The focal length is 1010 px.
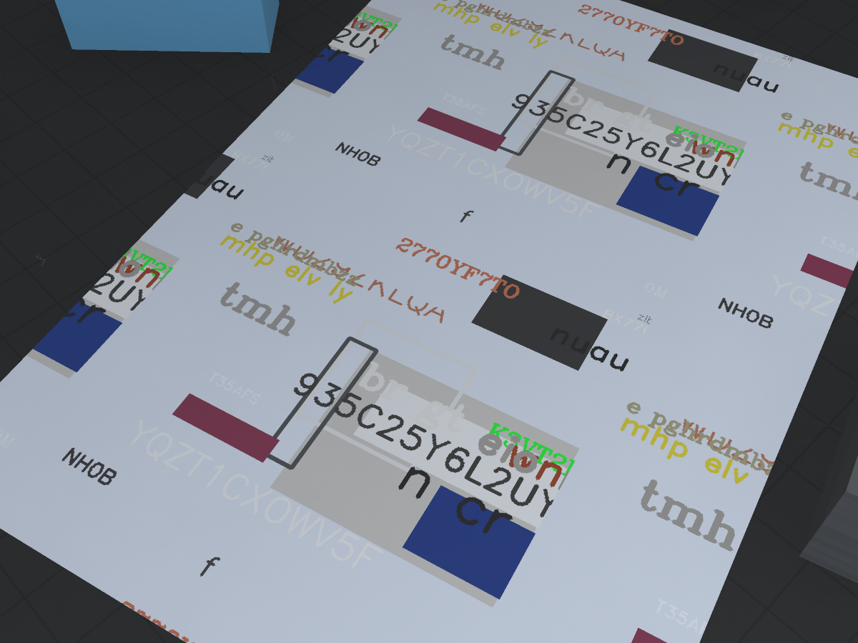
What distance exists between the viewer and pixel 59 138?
36.5cm

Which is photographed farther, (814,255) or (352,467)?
(814,255)

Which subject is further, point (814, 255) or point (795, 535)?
point (814, 255)

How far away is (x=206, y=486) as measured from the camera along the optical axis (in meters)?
0.282

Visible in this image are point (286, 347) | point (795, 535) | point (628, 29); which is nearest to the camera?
point (795, 535)

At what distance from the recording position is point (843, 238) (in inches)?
13.22

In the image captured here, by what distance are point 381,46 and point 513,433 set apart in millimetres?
179

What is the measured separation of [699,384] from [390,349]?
3.67 inches

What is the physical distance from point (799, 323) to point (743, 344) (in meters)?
0.021

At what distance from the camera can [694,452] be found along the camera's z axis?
11.35 inches

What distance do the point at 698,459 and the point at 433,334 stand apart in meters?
0.087

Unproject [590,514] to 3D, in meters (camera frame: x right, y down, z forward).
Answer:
(0.044, 0.053, 0.277)

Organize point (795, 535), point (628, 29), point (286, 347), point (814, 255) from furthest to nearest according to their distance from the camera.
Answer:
point (628, 29) > point (814, 255) > point (286, 347) > point (795, 535)

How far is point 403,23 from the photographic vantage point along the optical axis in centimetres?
40.3

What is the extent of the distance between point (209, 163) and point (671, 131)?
6.53 inches

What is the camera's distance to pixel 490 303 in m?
0.320

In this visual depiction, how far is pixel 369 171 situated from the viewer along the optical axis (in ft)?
1.164

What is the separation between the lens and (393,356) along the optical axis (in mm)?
308

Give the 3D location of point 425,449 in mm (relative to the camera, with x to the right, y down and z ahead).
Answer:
(-1, 37, 289)

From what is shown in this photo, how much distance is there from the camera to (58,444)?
0.953 ft

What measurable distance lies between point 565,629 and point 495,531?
32 millimetres

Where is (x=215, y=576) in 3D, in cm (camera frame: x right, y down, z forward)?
(-5.6, 6.7, 26.7)

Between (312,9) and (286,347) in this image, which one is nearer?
(286,347)
